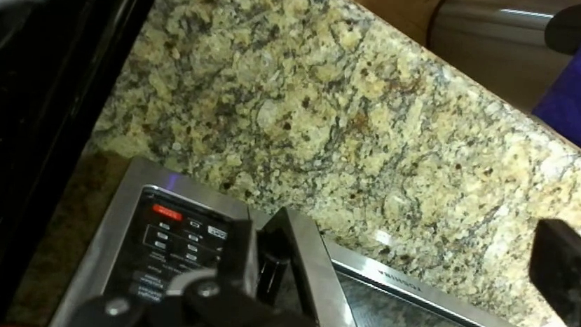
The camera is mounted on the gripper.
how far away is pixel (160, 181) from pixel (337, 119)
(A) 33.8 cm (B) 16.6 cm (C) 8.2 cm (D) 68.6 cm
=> (B)
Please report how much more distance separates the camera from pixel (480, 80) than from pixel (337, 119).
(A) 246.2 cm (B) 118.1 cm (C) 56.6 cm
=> (C)
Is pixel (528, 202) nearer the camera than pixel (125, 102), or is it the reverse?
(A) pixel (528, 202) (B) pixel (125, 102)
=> (B)
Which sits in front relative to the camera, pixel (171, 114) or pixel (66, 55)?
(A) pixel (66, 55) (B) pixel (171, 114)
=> (A)
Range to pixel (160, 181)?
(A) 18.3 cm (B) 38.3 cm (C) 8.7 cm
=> (B)
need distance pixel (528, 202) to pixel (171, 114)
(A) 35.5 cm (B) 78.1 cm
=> (A)
